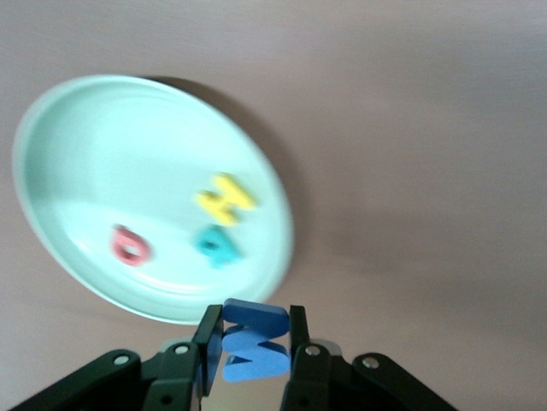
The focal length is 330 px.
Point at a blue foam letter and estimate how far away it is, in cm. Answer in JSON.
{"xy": [249, 340], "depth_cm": 14.4}
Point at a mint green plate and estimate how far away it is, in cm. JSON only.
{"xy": [78, 128], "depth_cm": 23.1}
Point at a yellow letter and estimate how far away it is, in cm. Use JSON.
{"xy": [224, 199], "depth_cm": 23.3}
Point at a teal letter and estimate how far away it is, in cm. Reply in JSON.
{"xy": [218, 245], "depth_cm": 25.5}
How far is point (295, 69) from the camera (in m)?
0.195
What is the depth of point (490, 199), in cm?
21.4
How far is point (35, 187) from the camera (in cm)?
24.6
